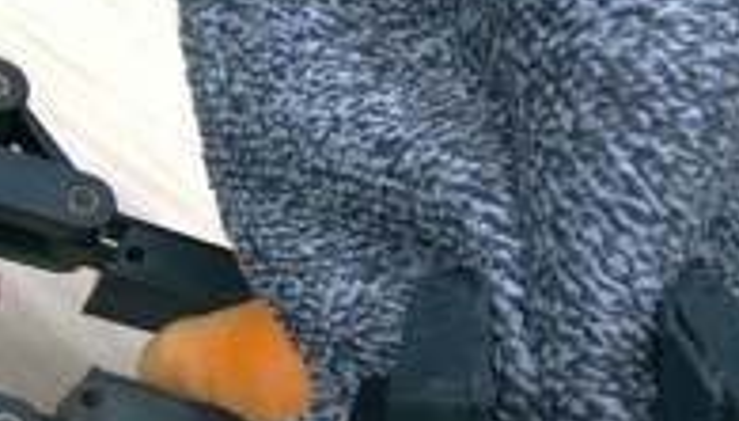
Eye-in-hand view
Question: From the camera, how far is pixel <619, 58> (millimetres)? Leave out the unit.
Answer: 86

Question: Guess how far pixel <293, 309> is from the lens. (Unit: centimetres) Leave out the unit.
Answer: 9.5

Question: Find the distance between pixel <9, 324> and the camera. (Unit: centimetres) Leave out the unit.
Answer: 22.8

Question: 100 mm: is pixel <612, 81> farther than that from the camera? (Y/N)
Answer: N

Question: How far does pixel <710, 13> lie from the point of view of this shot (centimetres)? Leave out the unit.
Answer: 8.5

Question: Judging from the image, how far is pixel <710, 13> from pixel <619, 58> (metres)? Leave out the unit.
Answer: 0.011

